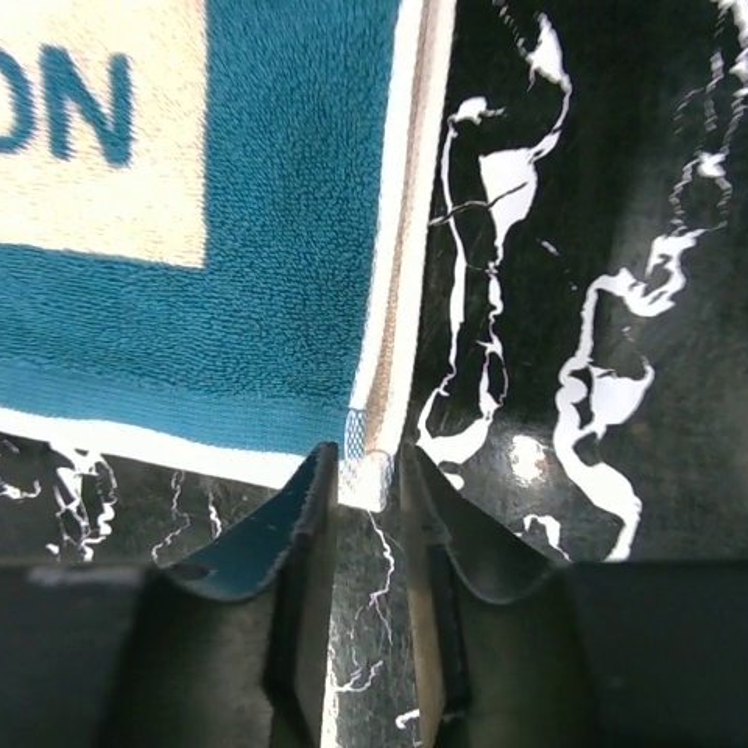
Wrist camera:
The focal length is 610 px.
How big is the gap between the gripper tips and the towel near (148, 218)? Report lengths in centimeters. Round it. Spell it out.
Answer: Nine centimetres
